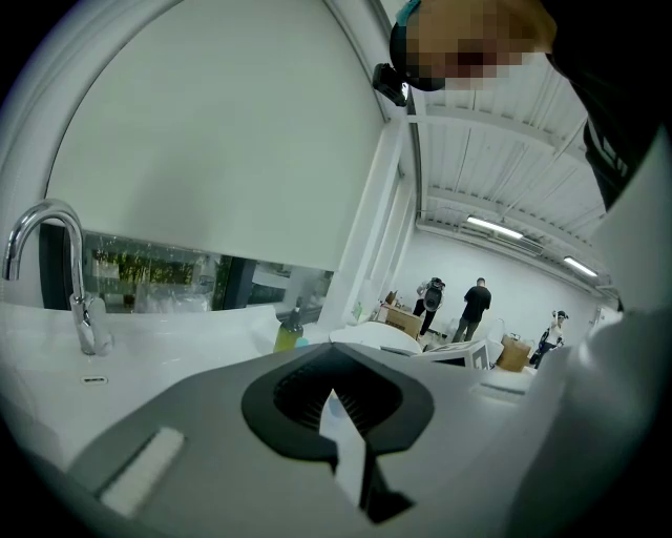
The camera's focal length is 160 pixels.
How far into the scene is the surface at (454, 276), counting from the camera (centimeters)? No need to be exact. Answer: 333 centimeters.
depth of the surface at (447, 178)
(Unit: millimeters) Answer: 2099 millimeters.
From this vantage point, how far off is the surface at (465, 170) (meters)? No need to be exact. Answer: 1.74 meters.
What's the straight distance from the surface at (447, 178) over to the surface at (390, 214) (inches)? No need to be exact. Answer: 52 inches.
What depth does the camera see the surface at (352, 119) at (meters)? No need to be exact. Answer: 0.82 meters.
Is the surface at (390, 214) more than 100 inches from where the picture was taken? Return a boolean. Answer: False
